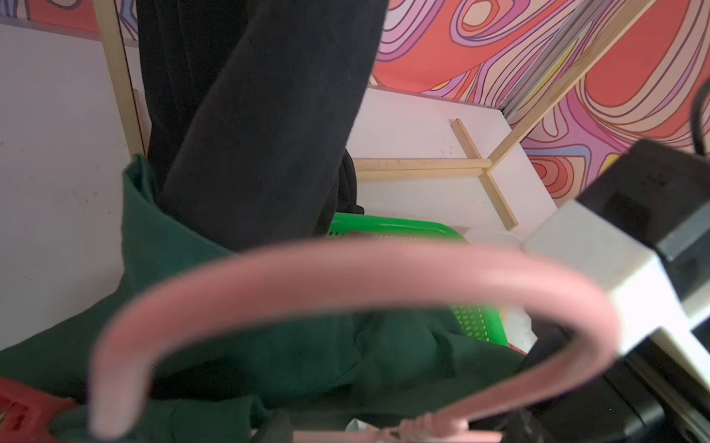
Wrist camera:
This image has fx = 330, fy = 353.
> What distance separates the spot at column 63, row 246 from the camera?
14.6 in
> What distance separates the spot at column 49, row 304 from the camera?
13.4 in
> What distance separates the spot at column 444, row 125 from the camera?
29.6 in
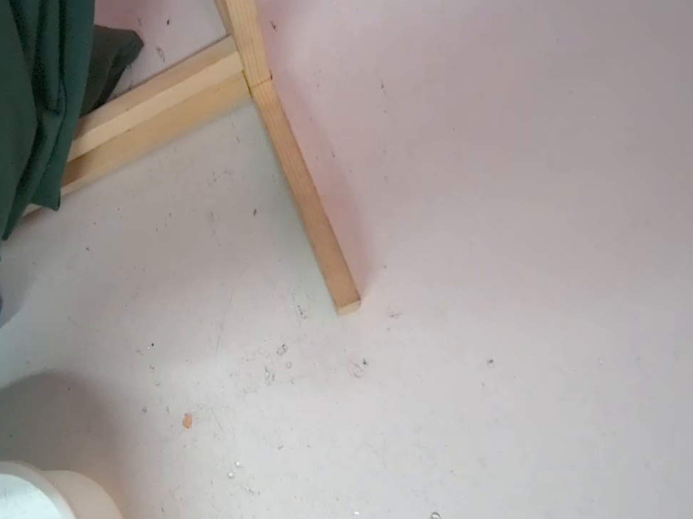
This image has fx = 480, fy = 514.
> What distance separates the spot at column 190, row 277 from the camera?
10.6 in
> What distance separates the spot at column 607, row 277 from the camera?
10.7 in
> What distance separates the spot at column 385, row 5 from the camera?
12.3 in
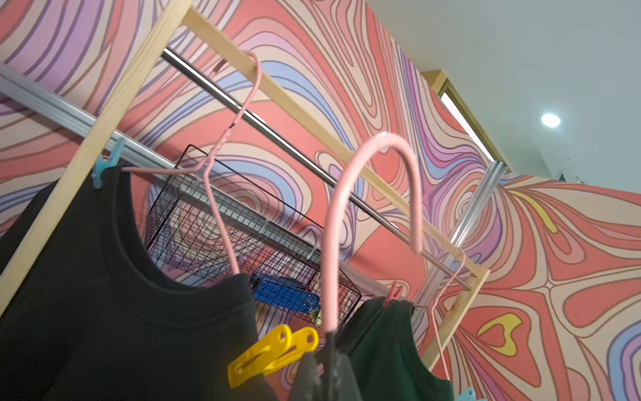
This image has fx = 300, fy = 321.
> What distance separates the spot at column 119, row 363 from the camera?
8.0 in
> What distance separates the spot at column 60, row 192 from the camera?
8.0 in
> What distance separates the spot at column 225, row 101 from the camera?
9.8 in
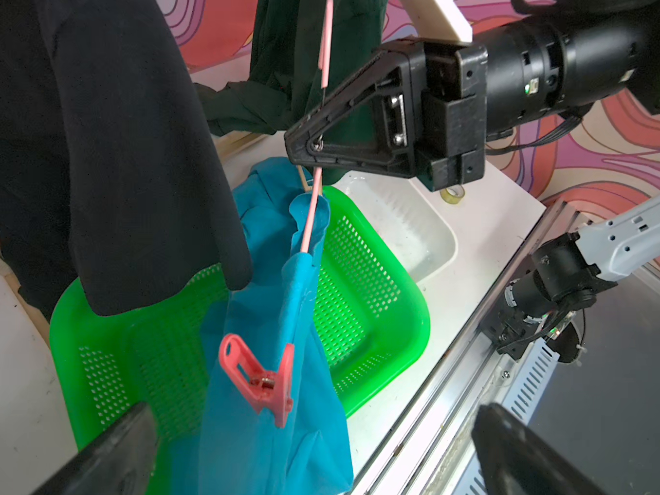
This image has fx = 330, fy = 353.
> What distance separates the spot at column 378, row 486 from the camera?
15.6 in
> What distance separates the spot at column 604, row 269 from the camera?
16.7 in
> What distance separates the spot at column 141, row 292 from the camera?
9.6 in
